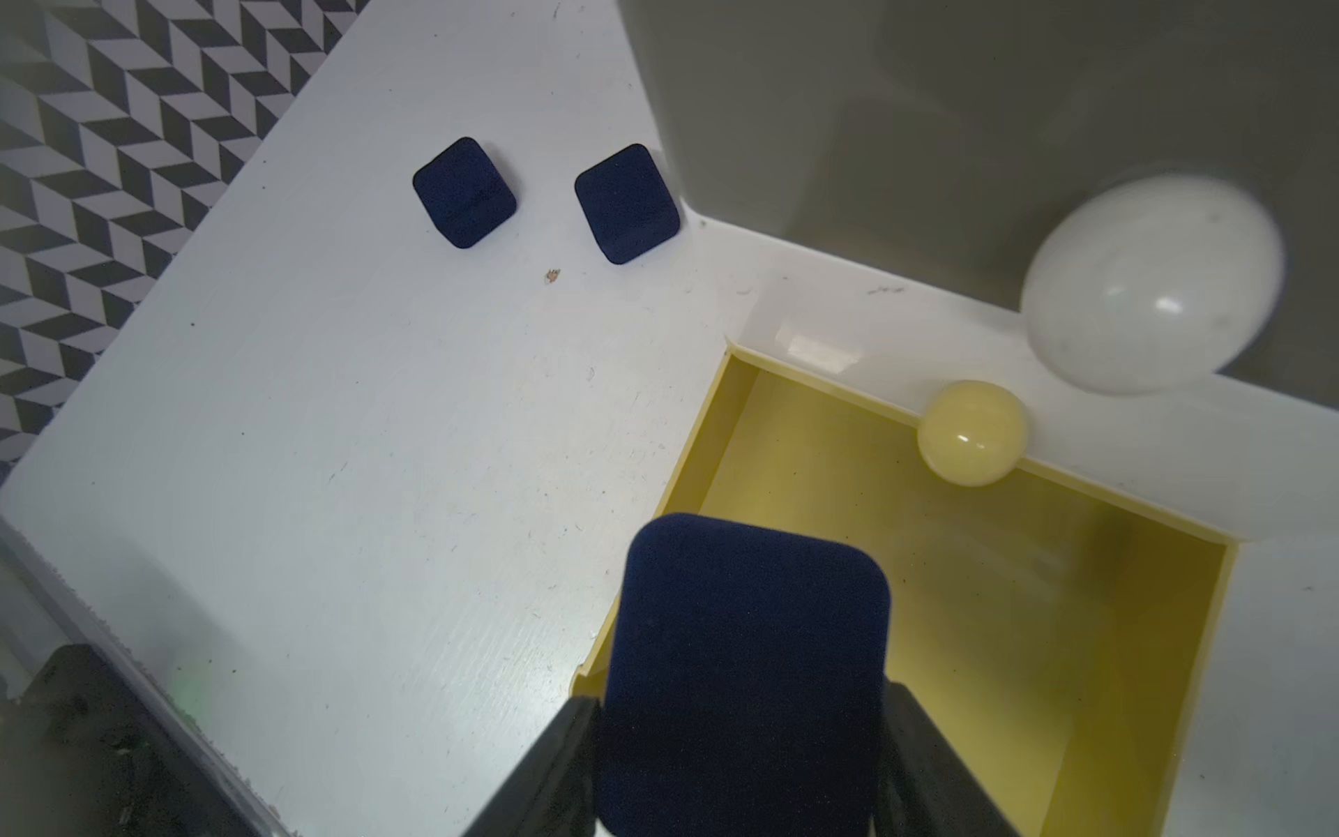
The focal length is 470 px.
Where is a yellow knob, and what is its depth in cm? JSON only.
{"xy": [971, 430], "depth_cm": 12.9}
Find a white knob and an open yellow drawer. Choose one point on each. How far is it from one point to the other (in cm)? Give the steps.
White knob: at (1152, 284), depth ≈ 6.5 cm
Open yellow drawer: at (1016, 615), depth ≈ 21.3 cm
Difference across the image ≈ 12.4 cm
Depth difference = 21.3 - 6.5 = 14.8 cm
Distance = √(difference across the image² + depth difference²) = √(12.4² + 14.8²) = 19.3 cm
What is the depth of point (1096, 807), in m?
0.17
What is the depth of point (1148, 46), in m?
0.06
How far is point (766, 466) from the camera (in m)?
0.25
